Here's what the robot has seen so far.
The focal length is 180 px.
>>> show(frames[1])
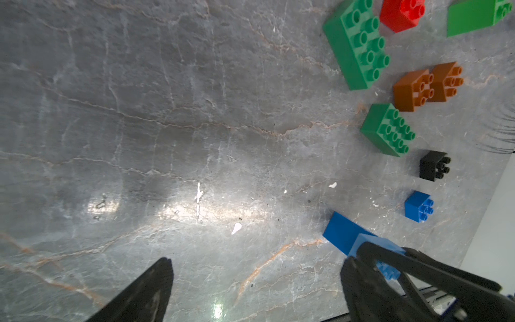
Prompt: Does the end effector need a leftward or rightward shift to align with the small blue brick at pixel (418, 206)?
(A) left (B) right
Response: B

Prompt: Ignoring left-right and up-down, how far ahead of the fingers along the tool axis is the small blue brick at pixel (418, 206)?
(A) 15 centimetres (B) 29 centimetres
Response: A

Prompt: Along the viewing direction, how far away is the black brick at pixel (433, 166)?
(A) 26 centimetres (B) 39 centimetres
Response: A

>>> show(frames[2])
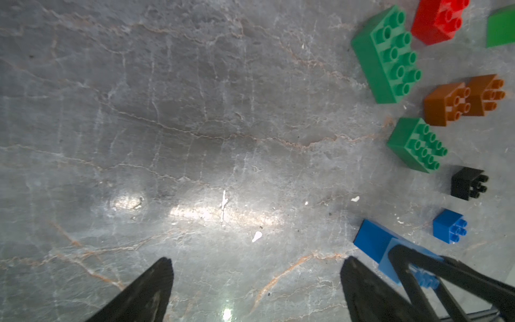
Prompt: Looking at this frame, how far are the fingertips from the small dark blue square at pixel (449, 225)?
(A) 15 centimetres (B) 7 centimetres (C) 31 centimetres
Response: C

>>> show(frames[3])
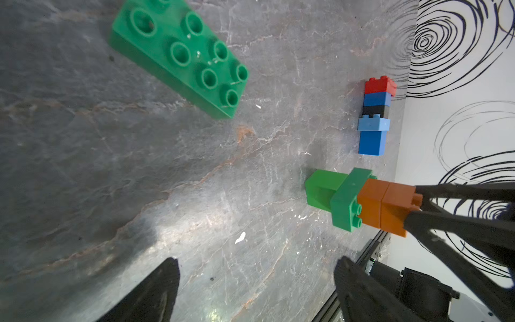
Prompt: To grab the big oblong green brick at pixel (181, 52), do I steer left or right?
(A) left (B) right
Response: A

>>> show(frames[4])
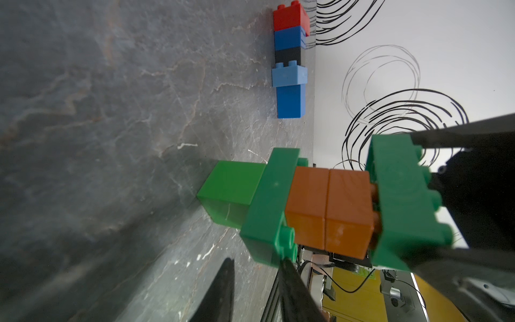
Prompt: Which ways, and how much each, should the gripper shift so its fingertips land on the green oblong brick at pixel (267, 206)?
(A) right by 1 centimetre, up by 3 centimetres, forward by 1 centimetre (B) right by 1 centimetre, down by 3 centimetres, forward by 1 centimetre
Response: A

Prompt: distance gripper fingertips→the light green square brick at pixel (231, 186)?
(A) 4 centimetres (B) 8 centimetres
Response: A

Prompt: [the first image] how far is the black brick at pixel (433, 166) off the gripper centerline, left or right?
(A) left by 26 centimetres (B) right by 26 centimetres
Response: B

